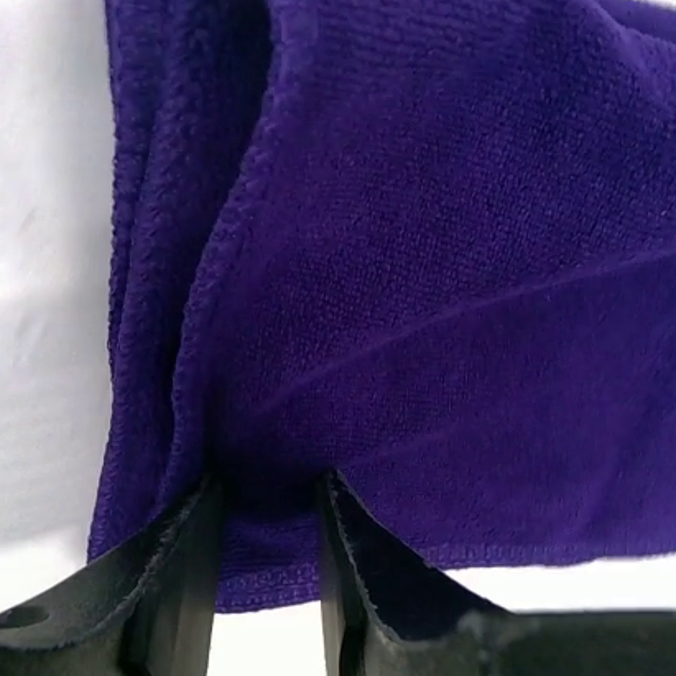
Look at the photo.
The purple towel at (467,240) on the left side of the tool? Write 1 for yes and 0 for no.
0
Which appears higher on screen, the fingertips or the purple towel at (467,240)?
In the frame, the purple towel at (467,240) appears higher than the fingertips.
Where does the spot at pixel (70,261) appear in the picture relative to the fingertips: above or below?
In the picture, the spot at pixel (70,261) is above the fingertips.
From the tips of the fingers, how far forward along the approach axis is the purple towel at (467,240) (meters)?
Only counting the approach direction, the purple towel at (467,240) is forward of the fingertip plane by 0.030 meters.
